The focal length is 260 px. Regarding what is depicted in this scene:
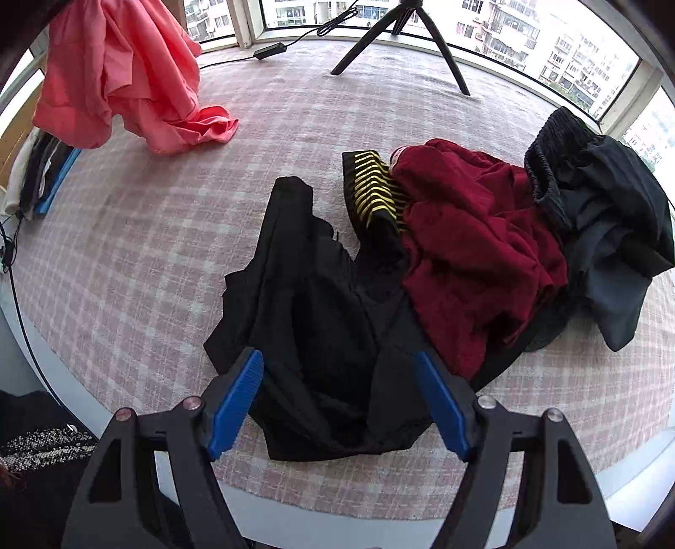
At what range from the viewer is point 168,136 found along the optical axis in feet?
0.745

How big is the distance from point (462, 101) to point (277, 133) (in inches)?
10.31

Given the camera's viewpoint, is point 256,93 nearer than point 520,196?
No

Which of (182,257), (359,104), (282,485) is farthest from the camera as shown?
(359,104)

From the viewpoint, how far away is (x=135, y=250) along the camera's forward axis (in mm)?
206

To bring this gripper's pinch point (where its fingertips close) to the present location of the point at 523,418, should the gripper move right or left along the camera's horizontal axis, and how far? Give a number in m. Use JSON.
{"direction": "right", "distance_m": 0.061}

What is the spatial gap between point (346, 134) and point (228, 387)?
0.260 m

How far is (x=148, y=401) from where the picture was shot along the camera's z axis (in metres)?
0.163

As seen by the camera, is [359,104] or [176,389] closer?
[176,389]

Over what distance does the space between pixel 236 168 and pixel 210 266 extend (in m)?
0.109

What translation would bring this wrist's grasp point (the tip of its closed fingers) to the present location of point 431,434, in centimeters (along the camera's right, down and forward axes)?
(6.7, 7.7, 3.0)

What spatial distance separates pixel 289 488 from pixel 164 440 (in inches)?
5.58

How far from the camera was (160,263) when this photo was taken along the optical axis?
20.2 centimetres

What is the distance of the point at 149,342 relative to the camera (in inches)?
7.06

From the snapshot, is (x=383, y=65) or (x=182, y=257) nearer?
(x=182, y=257)

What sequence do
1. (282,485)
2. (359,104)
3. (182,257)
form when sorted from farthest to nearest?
(359,104), (182,257), (282,485)

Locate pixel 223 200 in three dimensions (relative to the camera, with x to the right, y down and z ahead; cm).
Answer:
(-11.0, -7.6, 22.2)

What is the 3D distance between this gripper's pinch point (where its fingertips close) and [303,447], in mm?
71

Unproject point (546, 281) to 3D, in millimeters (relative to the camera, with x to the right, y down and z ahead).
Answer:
(148, 0, 142)

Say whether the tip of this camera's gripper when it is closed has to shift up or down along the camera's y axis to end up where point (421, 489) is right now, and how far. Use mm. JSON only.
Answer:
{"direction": "down", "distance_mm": 124}

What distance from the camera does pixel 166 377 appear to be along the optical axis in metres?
0.171

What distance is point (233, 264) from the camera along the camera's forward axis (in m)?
0.200

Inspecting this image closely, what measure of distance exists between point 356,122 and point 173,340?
286 mm

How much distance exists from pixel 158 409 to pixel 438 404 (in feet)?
0.708

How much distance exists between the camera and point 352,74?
11.42 inches

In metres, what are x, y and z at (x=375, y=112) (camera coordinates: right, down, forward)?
(0.043, -0.198, 0.259)

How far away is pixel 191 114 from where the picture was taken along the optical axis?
0.737 feet
